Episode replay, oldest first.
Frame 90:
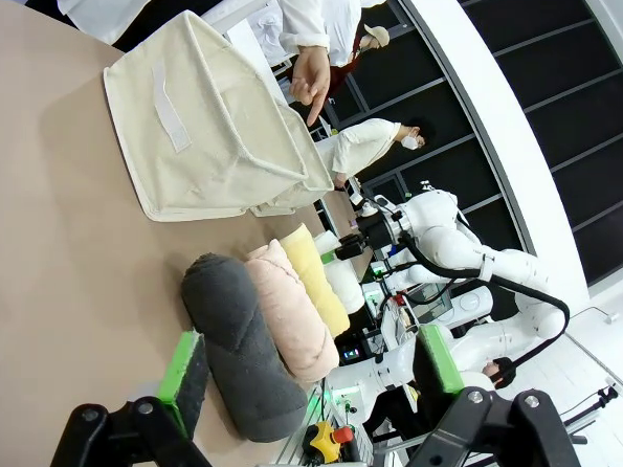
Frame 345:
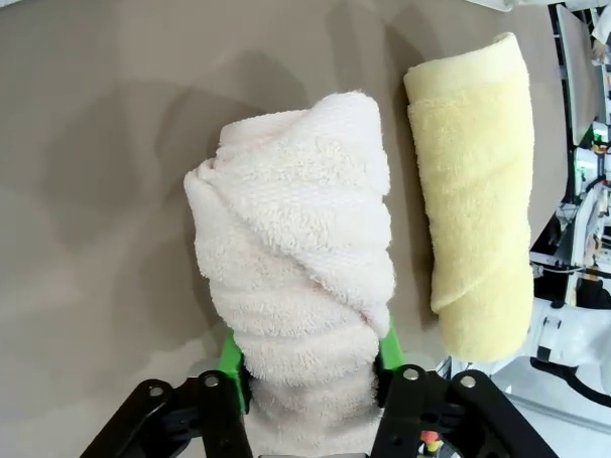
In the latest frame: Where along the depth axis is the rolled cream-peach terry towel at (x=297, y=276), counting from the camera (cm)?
Approximately 11 centimeters.
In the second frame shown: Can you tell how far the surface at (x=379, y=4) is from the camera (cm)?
19 centimeters or so.
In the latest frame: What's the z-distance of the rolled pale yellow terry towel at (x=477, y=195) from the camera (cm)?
It's 19 centimeters away.
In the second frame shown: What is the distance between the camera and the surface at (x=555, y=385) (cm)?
That's 198 centimeters.
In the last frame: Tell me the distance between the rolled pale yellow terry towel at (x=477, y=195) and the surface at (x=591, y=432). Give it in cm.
Close to 259 centimeters.
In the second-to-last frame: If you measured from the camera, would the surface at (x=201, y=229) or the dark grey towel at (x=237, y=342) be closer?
Should be the dark grey towel at (x=237, y=342).
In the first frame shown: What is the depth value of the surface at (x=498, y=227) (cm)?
I'd say 414 centimeters.
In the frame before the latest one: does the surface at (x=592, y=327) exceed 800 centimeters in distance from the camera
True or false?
False.
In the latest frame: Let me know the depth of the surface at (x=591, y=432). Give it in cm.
It's 156 centimeters away.
